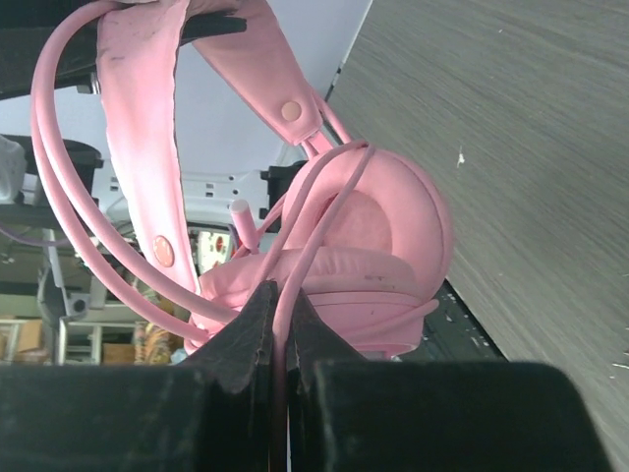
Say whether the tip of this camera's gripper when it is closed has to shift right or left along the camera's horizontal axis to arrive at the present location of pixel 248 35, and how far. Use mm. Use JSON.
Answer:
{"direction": "left", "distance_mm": 21}

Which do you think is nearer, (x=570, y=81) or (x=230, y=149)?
(x=570, y=81)

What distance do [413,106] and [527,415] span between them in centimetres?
53.6

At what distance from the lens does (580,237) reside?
1.118 ft

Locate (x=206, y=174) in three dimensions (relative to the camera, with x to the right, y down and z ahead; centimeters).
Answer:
(-12.5, -7.1, 48.6)

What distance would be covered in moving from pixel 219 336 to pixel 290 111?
0.586 feet

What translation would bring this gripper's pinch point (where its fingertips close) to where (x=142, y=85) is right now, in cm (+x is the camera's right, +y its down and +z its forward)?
(-5.2, -7.6, 0.6)

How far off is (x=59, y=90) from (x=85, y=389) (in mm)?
757

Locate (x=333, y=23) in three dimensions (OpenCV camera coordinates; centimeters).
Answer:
(3.1, -35.8, 72.0)

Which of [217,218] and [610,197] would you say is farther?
[217,218]

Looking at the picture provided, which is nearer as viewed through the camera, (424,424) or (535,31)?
(424,424)

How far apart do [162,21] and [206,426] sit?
16.3cm

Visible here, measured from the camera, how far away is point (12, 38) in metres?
0.154

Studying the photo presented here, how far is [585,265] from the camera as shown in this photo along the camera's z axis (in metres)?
0.334

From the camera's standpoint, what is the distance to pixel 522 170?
15.41 inches

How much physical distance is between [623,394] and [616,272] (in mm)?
84

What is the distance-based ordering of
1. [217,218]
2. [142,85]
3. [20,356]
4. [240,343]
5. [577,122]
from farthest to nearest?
1. [20,356]
2. [217,218]
3. [577,122]
4. [142,85]
5. [240,343]

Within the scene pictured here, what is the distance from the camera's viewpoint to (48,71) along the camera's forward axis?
0.148 metres

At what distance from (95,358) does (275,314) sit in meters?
4.184

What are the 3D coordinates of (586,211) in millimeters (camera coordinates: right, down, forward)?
(209, -19, 339)

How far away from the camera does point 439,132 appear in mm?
486

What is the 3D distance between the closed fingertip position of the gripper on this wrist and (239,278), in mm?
20

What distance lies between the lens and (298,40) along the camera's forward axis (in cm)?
72.0

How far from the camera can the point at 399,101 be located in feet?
1.816

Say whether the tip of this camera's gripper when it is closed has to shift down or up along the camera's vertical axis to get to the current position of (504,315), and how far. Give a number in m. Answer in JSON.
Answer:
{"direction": "down", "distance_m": 0.051}

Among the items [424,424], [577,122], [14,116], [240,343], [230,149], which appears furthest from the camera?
[230,149]

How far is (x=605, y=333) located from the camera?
0.316 m
